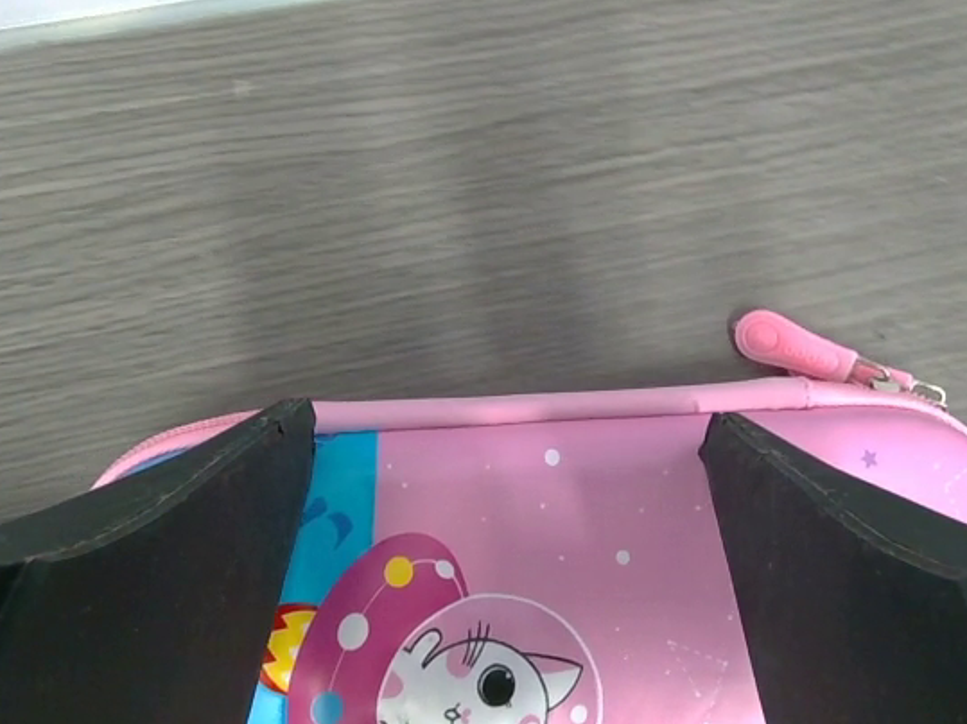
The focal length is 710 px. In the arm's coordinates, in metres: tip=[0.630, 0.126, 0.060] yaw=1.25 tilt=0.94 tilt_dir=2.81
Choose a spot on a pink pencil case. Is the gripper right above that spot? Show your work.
Pink pencil case: at (664, 572)
Where the gripper would land: (507, 424)
Gap right in the image ≈ 0.032 m
Gap up in the image ≈ -0.028 m
Image right, in the arm's axes = (cos(yaw), sin(yaw)) = (cos(1.25), sin(1.25)) = (0.315, 0.949)
Image up, in the arm's axes = (-sin(yaw), cos(yaw)) = (-0.949, 0.315)
Move = gap right * image right + gap up * image up = 0.032 * (0.315, 0.949) + (-0.028) * (-0.949, 0.315) = (0.037, 0.022) m
Target = tip + move = (0.630, 0.126) + (0.037, 0.022) = (0.667, 0.148) m
Length of the move = sqrt(0.037^2 + 0.022^2) = 0.043 m
Lined up (within 0.02 m)? 0.043 >= 0.02, so no
